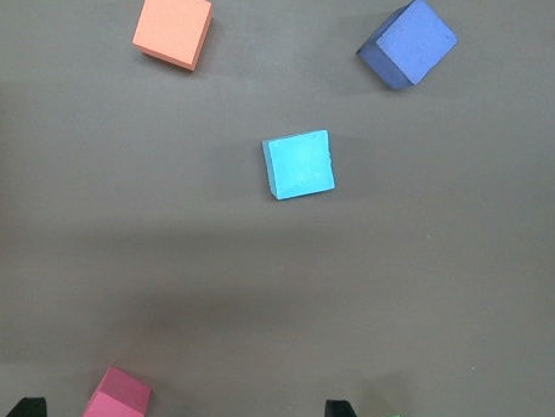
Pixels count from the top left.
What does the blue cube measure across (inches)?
2.5

